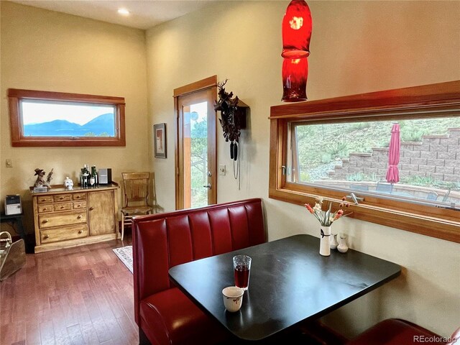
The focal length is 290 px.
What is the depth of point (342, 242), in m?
1.926
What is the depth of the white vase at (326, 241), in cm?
186.0
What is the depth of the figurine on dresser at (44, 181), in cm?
395.1
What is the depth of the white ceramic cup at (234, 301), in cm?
123.5
